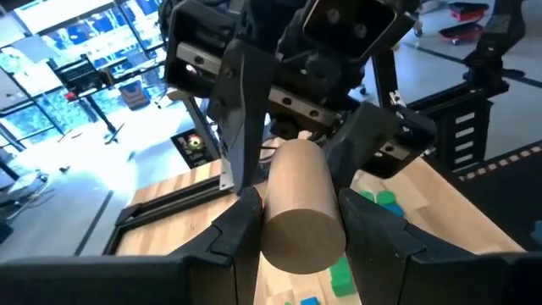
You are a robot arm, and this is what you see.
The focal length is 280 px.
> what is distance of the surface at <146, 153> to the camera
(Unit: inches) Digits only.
135.1
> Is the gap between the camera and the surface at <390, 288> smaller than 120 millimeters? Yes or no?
Yes.
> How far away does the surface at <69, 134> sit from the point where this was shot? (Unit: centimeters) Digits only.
418.4
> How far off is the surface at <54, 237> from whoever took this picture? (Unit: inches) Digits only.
100.4
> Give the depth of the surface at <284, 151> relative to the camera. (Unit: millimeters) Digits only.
135
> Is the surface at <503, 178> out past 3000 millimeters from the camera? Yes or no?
No.
